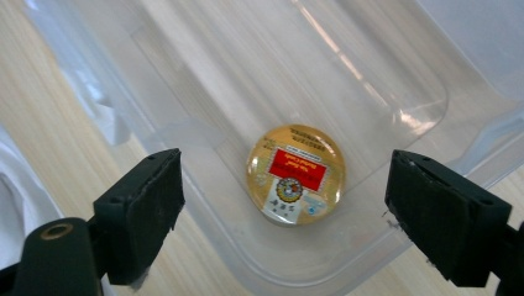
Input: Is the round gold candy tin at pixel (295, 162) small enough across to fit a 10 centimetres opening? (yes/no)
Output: yes
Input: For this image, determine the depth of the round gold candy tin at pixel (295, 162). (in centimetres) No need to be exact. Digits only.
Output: 19
